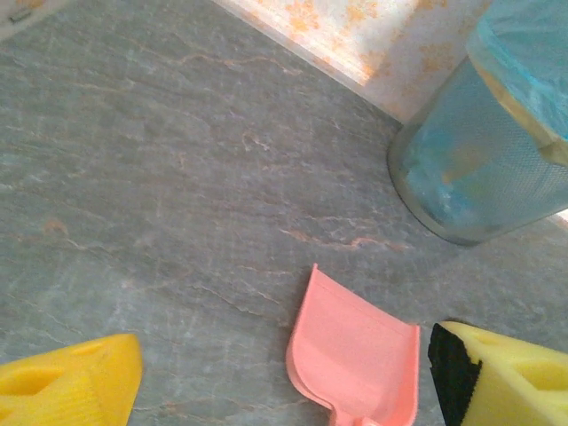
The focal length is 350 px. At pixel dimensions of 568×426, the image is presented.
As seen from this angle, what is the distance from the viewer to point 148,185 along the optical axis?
1.163ft

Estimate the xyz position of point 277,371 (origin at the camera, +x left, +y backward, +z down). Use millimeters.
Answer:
(2, -318, 144)

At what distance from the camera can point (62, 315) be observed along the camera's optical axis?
27.4cm

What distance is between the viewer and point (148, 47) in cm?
44.6

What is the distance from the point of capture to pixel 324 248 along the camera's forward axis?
0.405m

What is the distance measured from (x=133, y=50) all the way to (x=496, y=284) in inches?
22.98

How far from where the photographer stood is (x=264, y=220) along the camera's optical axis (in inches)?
15.35

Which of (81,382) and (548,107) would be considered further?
(548,107)

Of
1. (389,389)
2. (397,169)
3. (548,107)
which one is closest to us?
(548,107)

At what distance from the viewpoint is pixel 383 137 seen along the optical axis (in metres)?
0.555

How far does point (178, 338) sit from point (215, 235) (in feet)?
0.347

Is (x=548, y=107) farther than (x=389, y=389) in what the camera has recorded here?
No

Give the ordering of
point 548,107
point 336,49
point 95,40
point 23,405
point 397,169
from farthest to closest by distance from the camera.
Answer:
point 336,49, point 397,169, point 95,40, point 548,107, point 23,405

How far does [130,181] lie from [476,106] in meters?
0.374

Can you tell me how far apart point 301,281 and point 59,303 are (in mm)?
221

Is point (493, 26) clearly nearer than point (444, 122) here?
Yes

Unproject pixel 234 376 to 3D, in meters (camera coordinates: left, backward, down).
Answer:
(0.039, -0.302, 0.142)

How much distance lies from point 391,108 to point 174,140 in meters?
0.383

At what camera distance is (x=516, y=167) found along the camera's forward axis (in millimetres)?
370

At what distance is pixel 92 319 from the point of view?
0.280 metres

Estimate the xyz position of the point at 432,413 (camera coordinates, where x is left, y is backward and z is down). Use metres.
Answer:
(-0.159, -0.360, 0.208)

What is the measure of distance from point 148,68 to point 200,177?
0.164 meters

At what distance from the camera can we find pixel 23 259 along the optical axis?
0.281m
